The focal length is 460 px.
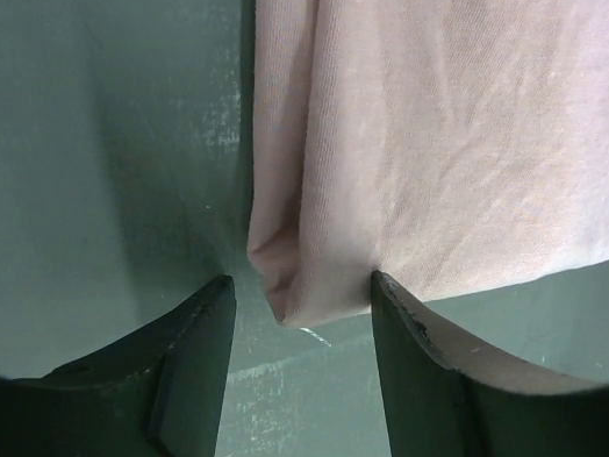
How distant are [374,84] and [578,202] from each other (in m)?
0.111

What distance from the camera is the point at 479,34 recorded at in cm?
14.0

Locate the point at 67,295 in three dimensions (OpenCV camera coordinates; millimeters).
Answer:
(-68, 19, 128)

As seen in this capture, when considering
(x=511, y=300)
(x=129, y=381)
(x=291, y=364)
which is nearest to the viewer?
(x=129, y=381)

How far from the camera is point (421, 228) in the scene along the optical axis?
0.510 ft

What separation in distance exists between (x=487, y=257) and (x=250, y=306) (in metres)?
0.091

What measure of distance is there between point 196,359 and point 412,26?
0.107m

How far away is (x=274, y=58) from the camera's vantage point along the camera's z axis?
0.393 ft

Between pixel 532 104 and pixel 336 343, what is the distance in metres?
0.117

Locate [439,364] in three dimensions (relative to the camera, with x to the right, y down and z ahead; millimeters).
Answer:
(23, 23, 76)

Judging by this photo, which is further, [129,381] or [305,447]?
[305,447]

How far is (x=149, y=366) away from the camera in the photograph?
0.243 ft

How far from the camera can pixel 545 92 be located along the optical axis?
16.0 cm

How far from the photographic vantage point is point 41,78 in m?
0.105

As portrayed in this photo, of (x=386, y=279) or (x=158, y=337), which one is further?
(x=386, y=279)

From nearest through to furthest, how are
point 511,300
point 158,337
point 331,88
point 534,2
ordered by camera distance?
point 158,337
point 331,88
point 534,2
point 511,300

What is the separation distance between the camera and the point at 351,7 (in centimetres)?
11.7

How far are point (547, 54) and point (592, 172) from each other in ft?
0.186

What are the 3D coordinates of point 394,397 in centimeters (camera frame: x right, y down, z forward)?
(2.1, 4.0, 10.8)

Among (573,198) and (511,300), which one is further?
(511,300)

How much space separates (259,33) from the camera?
4.69 inches

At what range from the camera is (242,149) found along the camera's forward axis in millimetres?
136

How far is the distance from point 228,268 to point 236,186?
0.028m
